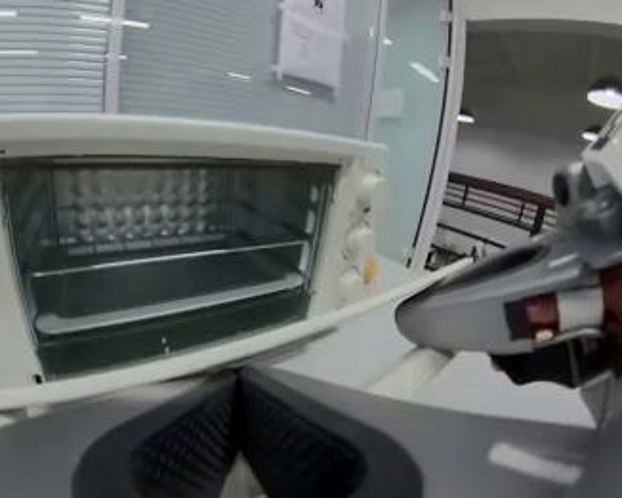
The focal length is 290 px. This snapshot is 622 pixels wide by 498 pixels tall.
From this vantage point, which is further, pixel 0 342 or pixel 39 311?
pixel 39 311

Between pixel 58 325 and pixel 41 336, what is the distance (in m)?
0.02

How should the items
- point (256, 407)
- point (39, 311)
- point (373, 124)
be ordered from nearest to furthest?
point (256, 407)
point (39, 311)
point (373, 124)

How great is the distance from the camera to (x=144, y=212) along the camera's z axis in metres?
0.39

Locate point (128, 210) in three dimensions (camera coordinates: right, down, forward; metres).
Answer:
(-0.273, -0.057, 0.372)

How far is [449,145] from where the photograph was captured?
2000 millimetres

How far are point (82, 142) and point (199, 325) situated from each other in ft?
0.74

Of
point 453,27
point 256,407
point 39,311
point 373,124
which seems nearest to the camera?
point 256,407

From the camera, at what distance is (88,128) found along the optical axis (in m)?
0.13

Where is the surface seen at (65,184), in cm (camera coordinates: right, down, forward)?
(-33.5, -9.0, 29.5)

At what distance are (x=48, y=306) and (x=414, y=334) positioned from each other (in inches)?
11.72

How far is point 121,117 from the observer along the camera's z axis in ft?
0.47

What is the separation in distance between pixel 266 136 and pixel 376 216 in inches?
7.84

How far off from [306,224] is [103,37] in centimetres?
69.7

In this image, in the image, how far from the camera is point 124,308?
233 mm

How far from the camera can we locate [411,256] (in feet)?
7.39

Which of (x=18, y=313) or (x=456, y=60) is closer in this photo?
(x=18, y=313)

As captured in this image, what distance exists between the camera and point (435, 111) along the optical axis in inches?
74.48

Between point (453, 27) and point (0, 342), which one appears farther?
point (453, 27)

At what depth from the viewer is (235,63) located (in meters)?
0.76

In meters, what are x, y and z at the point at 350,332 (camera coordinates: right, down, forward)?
(0.062, 0.128, 0.446)

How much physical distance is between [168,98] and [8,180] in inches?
26.89

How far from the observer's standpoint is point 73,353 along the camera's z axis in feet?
0.67
